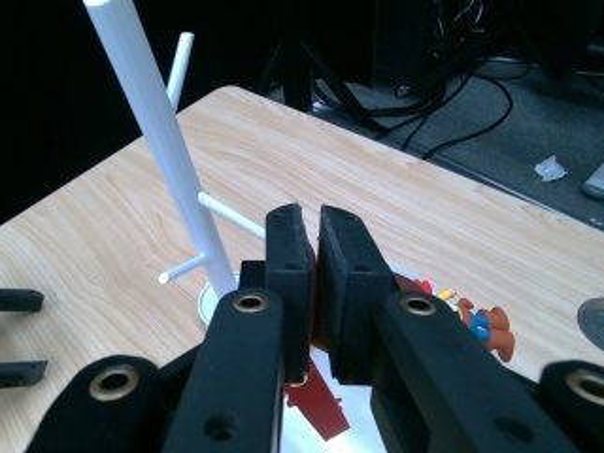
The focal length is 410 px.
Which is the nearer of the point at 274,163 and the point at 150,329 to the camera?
the point at 150,329

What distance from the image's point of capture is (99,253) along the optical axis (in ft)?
1.369

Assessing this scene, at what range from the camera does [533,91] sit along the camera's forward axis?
1.570 metres

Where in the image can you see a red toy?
(321, 401)

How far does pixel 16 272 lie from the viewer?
0.414m

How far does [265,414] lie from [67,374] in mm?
354

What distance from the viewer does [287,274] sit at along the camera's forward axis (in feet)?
0.264

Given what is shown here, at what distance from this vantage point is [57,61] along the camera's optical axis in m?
0.872

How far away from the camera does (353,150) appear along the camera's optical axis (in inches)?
18.76

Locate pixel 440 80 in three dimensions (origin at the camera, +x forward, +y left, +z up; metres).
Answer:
(1.562, -0.516, 0.547)

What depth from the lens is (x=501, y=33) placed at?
163.0 centimetres

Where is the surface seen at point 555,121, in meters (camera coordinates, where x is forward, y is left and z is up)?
(1.445, -0.863, 0.357)

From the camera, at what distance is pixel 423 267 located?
36.2 centimetres

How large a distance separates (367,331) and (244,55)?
4.728 ft

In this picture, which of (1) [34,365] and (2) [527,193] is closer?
(1) [34,365]

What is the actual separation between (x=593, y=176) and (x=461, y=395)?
1.413 meters

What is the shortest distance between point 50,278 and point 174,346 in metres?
0.172

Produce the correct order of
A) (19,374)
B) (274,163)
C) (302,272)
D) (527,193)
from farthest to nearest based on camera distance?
1. (527,193)
2. (274,163)
3. (19,374)
4. (302,272)
